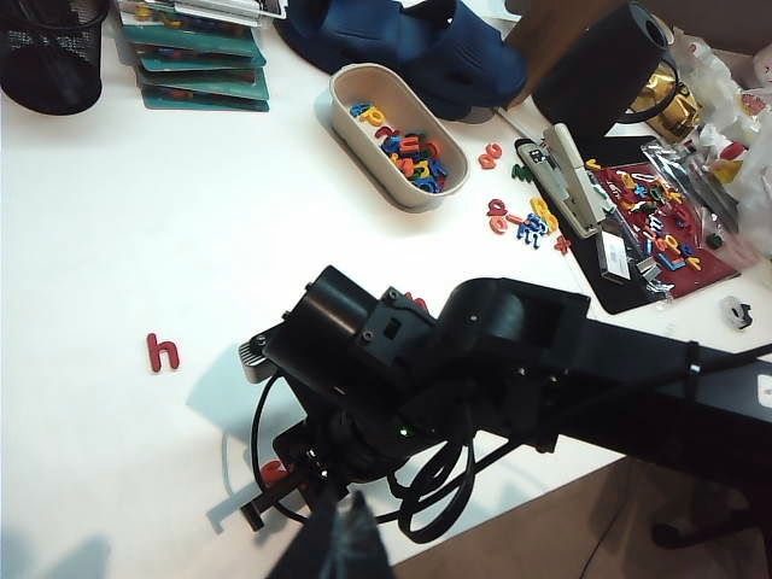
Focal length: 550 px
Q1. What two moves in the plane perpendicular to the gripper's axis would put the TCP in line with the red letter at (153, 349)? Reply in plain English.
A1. To center the red letter at (153, 349) on the tool axis, the gripper moves 7.4 inches left and 6.9 inches down.

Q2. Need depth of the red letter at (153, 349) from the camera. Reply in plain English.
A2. The camera's distance to the red letter at (153, 349) comes out to 17.4 inches.

